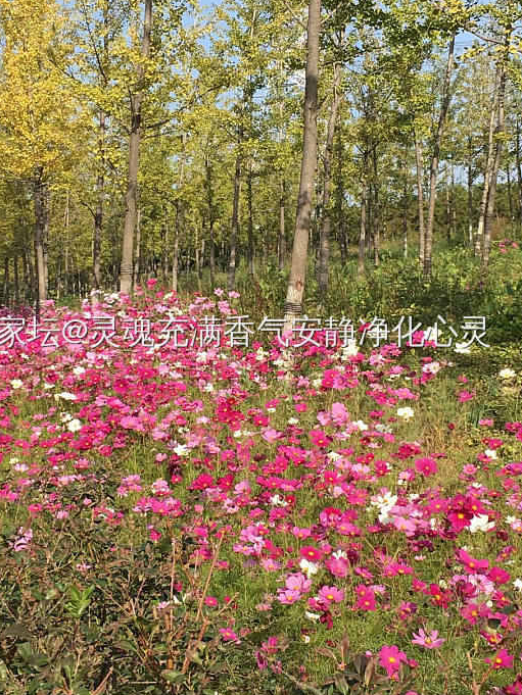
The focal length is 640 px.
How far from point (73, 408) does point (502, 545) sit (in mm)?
4510

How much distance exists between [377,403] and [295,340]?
1.71 meters

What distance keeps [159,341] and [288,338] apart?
6.28ft

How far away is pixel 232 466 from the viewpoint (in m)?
4.76

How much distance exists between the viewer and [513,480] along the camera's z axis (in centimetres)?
436

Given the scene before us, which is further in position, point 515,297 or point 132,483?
point 515,297

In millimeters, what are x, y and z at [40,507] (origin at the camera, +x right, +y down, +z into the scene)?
(-1333, 967, 3808)

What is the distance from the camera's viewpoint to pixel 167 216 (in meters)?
32.6

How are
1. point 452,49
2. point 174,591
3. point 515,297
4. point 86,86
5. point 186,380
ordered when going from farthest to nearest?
point 452,49 → point 86,86 → point 515,297 → point 186,380 → point 174,591

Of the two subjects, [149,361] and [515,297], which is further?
[515,297]

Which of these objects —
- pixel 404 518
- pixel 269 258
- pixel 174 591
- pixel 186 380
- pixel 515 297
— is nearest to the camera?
pixel 174 591

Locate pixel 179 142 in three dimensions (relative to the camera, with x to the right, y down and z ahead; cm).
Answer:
(-294, -738, 2259)

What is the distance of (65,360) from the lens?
24.4 ft

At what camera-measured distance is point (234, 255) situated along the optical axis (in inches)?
872

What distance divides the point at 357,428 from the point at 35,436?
9.31 ft

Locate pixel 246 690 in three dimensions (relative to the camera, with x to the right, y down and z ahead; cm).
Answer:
(-6, 131, 248)

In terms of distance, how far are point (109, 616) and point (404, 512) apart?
1745mm

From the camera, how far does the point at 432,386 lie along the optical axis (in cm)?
688

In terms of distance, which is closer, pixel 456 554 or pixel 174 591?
pixel 174 591

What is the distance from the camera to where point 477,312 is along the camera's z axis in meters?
10.0

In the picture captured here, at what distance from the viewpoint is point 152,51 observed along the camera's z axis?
12933mm

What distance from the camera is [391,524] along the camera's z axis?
3609 millimetres

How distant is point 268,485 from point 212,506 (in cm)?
39
